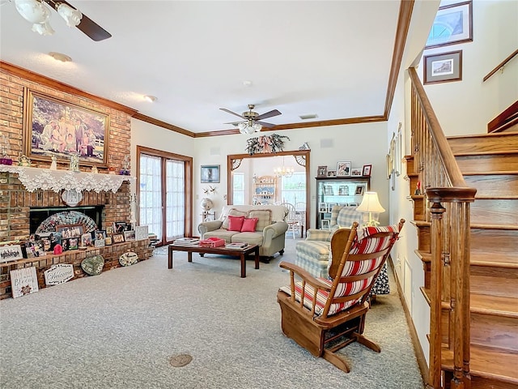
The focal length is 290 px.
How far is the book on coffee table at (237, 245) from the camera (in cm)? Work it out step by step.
Edge pixels: (225, 246), (248, 246)
True span ~ 34.9 cm
Span in the image = 248 - 225 = 23 px
Depth = focal length * true span / span in the image = 290 * 34.9 / 23 = 440.0 cm
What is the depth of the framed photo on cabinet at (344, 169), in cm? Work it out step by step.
Edge pixels: (343, 161), (343, 176)
True span ~ 32.4 cm
Span in the image = 176 - 161 = 15 px
Depth = focal length * true span / span in the image = 290 * 32.4 / 15 = 626.4 cm
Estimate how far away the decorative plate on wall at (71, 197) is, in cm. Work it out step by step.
Edge pixels: (60, 197), (83, 197)
True span ~ 33.2 cm
Span in the image = 83 - 60 = 23 px
Depth = focal length * true span / span in the image = 290 * 33.2 / 23 = 418.6 cm
